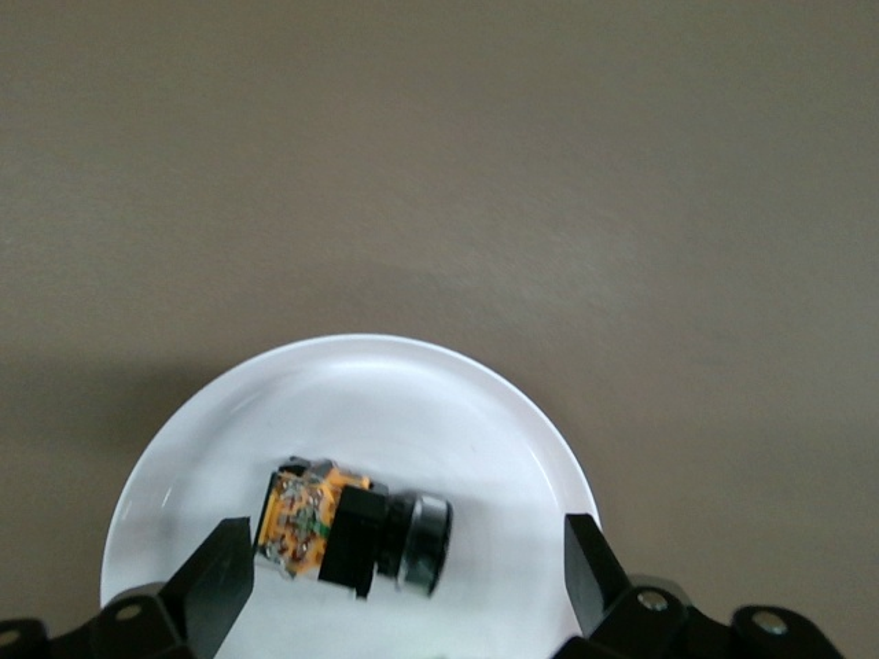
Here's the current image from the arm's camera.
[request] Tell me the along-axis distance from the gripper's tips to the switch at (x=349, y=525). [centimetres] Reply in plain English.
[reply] Ignoring sideways offset, the switch at (x=349, y=525) is ahead of the fingertips along the approach axis by 2.1 cm.
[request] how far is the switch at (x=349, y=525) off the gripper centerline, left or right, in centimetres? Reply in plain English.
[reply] Laterally, the switch at (x=349, y=525) lies away from the gripper tips by 2.1 cm left.
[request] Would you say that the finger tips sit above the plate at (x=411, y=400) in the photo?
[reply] No.
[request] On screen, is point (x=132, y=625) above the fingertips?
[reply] No.
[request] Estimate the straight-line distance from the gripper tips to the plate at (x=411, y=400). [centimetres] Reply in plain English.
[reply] The plate at (x=411, y=400) lies roughly 5.8 cm from the fingertips.
